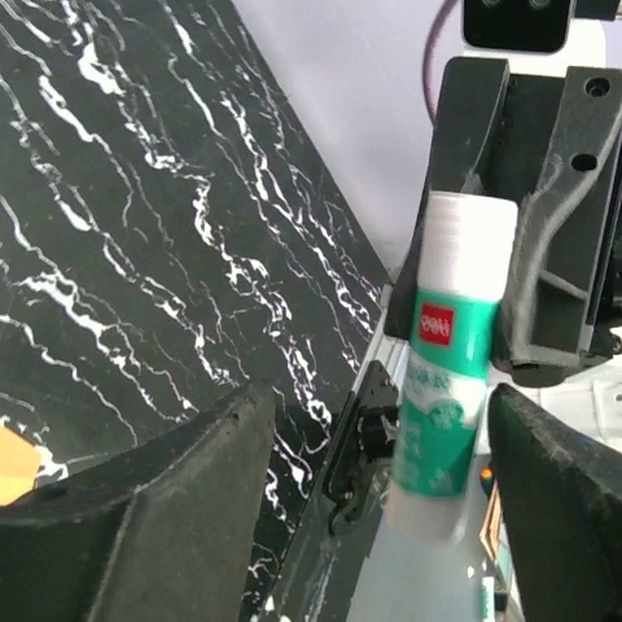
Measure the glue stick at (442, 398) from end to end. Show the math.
Physical size: about 7.8 cm
Edges: (421, 539), (473, 196)
Size in the image = sqrt((473 - 421)^2 + (539 - 196)^2) = 347 px
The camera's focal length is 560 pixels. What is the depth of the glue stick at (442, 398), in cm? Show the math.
Distance = focal length * physical size / size in the image = 560 * 7.8 / 347 = 12.6 cm
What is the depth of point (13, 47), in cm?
39.2
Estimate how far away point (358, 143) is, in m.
0.73
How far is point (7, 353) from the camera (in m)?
0.35
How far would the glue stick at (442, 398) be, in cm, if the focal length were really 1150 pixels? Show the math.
Distance = focal length * physical size / size in the image = 1150 * 7.8 / 347 = 25.9 cm
